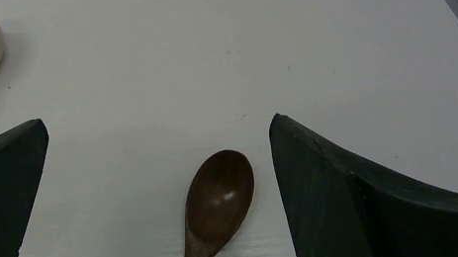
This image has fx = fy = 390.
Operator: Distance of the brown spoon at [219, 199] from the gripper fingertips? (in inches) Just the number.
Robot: 3.0
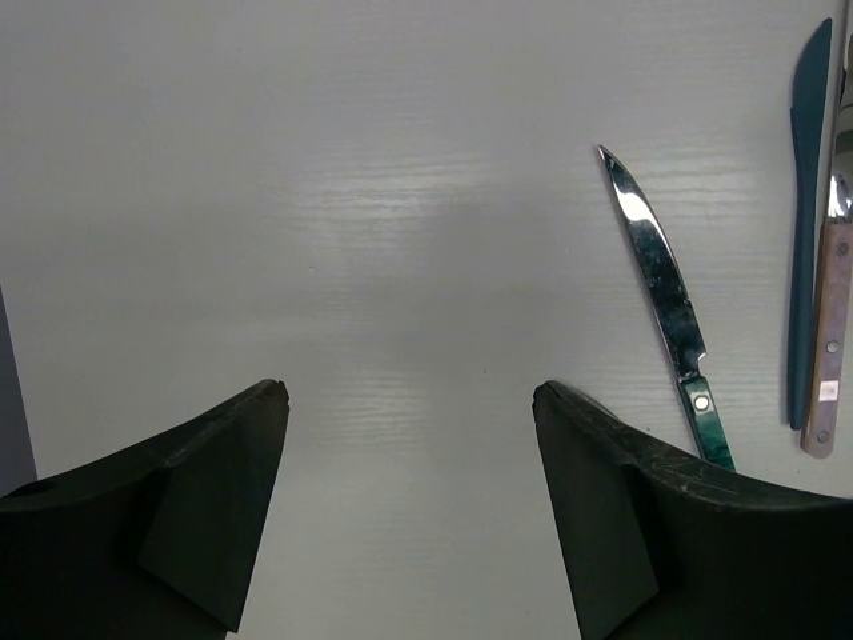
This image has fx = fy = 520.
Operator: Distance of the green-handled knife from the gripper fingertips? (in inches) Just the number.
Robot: 6.2
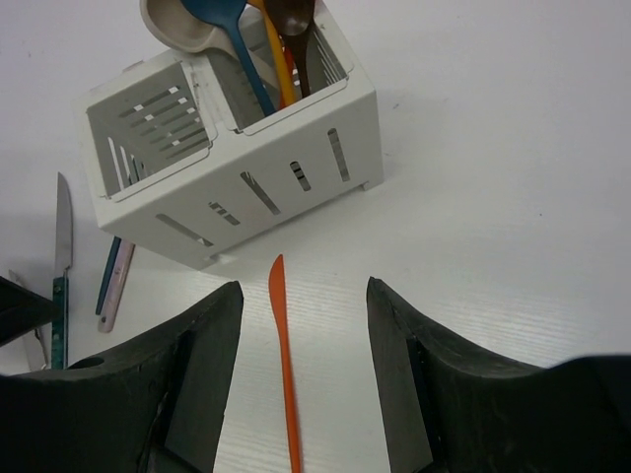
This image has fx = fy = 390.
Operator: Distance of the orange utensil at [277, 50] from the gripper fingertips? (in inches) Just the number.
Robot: 7.1
